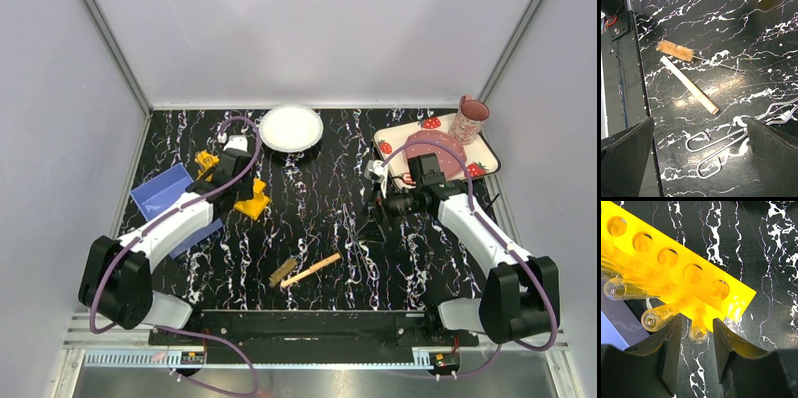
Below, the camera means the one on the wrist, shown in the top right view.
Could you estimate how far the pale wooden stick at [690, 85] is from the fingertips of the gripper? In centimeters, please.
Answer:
16.9 centimetres.
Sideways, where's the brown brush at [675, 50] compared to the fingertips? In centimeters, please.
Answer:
5.4 centimetres left.
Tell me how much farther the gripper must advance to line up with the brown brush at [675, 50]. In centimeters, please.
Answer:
21.7 centimetres.
